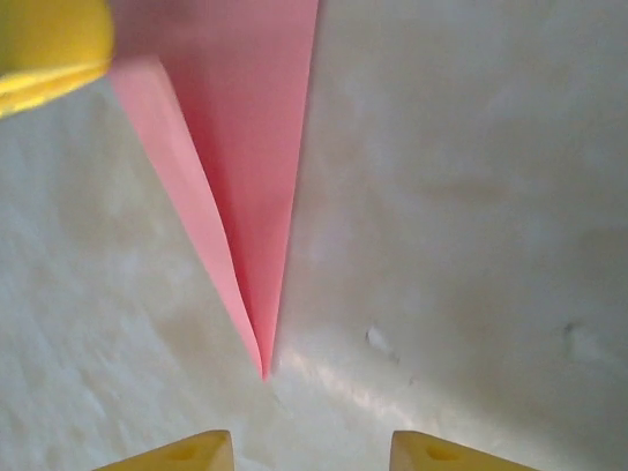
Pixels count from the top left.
Q1. How much should the hand move in the plane at right angles to the fingers to point right at the pink-red paper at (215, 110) in millimetres? Reply in plain English.
A1. Aiming the tool tip at the pink-red paper without moving forward requires 32 mm to the left and 58 mm up.

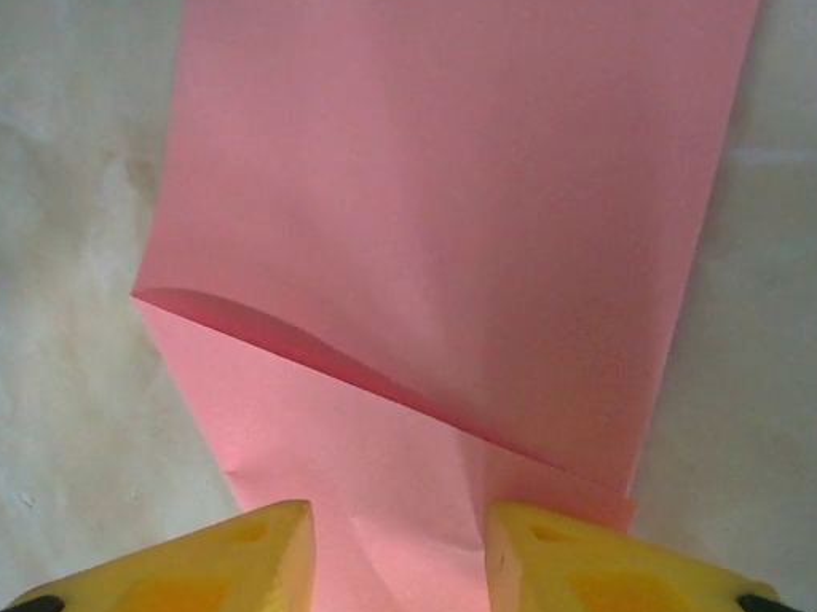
Q2. How much should the hand move in the plane at right angles to the fingers to point right at the pink-red paper at (449, 125) in millimetres? Reply in plain English.
A2. Aiming the tool tip at the pink-red paper at (449, 125) without moving forward requires 7 mm to the right and 54 mm up.

